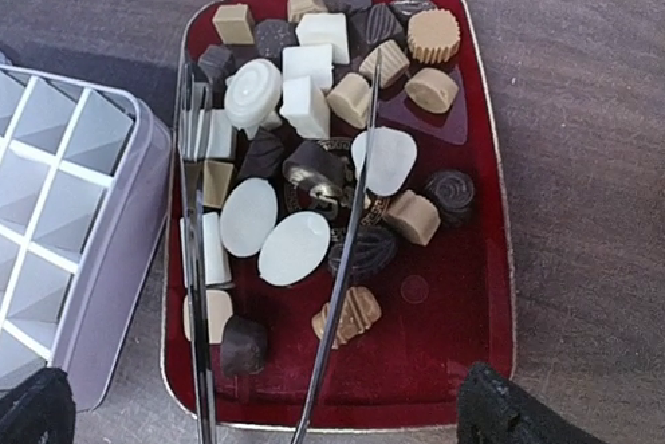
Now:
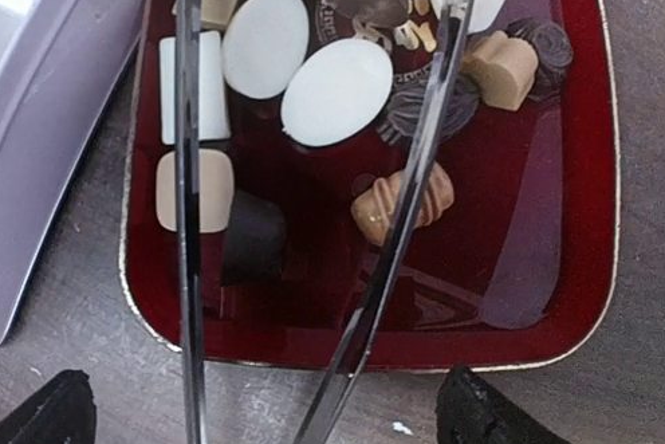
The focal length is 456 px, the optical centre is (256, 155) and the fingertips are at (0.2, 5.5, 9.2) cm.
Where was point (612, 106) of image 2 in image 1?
[505, 231]
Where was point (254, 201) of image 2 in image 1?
[239, 324]
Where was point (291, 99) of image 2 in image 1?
[264, 256]
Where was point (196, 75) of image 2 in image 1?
[201, 241]
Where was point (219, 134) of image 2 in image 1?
[220, 280]
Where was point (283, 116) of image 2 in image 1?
[260, 267]
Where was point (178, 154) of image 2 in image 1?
[190, 298]
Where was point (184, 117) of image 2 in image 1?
[195, 269]
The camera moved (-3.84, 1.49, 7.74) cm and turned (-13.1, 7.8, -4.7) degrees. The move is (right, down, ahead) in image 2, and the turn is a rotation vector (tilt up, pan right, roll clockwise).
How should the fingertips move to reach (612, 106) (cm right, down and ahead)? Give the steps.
Match in image 1: (505, 231)
Lens distortion: too large to triangulate
Depth ≈ 12.5 cm
Right of the camera ≈ 12.5 cm
Down from the camera ≈ -1.7 cm
Offset = (right, down, depth) - fingertips = (12.5, -1.7, 12.5) - (0.2, 5.5, 9.2) = (12.3, -7.2, 3.3) cm
Between the fingers? no
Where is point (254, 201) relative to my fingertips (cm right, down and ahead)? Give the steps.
Match in image 1: (239, 324)
Lens distortion: small
Corrected for the turn = (239, 324) rotated by (13.1, -7.8, 4.7) degrees = (169, 210)
Parallax in x = 169 - 254 = -85 px
Pixels from centre = 169 - 256 = -87 px
Depth = (focal length * move right - pixels from centre * move ahead) / parallax = (456 * (-3.84) - (-87) * 7.74) / (-85) = (-1751.04 - (-673.38)) / (-85) = -1077.66 / (-85) = 12.7 cm
Right of the camera = (x - centre x) * depth / focal length = (254 - 256) * 12.7 / 456 = -0.1 cm
Down from the camera = (y - centre y) * depth / focal length = (201 - 155) * 12.7 / 456 = 1.3 cm
Offset = (right, down, depth) - fingertips = (-0.1, 1.3, 12.7) - (0.2, 5.5, 9.2) = (-0.3, -4.2, 3.5) cm
Between the fingers? no
